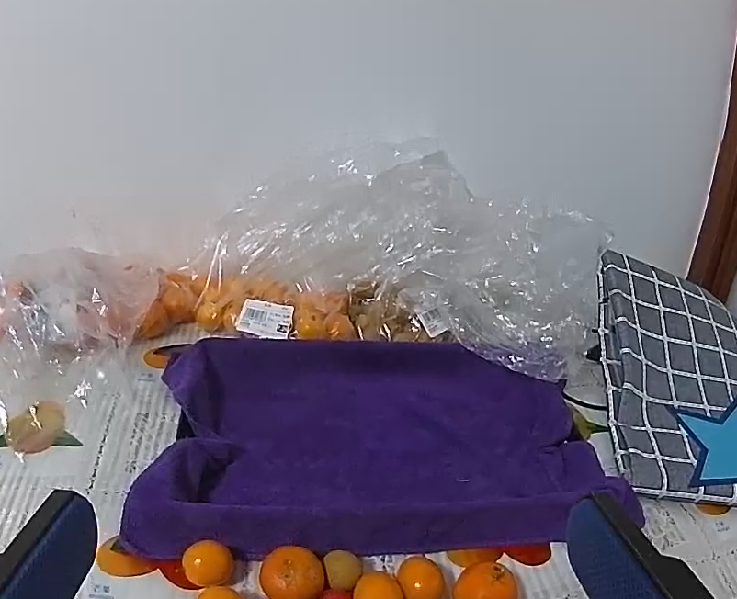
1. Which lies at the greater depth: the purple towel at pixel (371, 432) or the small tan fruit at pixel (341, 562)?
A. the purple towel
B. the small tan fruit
A.
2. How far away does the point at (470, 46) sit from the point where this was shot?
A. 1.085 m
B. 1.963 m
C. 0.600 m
C.
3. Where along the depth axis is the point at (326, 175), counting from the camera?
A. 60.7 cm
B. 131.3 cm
A.
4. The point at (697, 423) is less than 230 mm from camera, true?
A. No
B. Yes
A.
